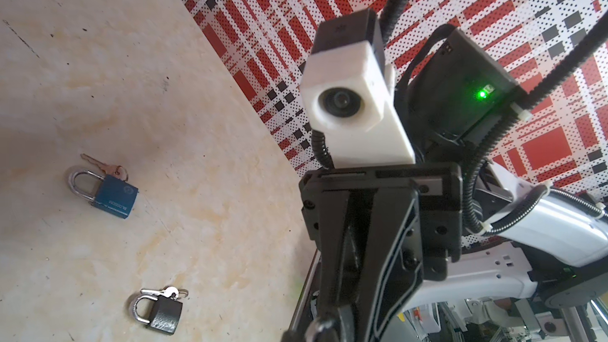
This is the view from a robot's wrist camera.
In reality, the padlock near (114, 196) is 3.4 cm wide.
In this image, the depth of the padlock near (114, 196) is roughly 30.2 cm.
